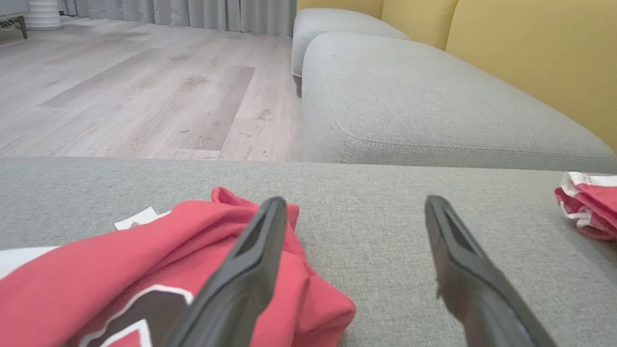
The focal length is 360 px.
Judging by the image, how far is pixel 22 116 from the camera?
4.303 ft

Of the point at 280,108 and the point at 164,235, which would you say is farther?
the point at 280,108

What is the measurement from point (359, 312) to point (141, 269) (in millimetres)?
108

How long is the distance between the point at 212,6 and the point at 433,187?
3406 millimetres

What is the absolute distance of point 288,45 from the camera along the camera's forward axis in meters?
2.95

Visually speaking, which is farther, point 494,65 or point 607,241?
point 494,65

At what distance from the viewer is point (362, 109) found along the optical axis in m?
0.60

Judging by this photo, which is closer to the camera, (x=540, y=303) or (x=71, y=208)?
(x=540, y=303)

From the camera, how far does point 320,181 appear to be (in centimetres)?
32.0

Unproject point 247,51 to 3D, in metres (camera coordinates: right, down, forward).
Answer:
(-0.429, -0.878, 2.619)

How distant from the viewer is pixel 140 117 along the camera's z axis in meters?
1.38

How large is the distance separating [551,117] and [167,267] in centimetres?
74.0

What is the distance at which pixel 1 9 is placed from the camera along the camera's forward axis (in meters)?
2.10

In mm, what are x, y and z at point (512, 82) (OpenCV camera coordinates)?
(600, -271, 977)

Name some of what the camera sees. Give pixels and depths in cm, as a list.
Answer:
- wooden floor (70, 91): 157.4 cm
- sofa (613, 47): 64.8 cm
- jersey (33, 308): 12.3 cm

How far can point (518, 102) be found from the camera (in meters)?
0.69

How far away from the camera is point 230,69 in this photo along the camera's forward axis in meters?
2.10

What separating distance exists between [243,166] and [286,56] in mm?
2338
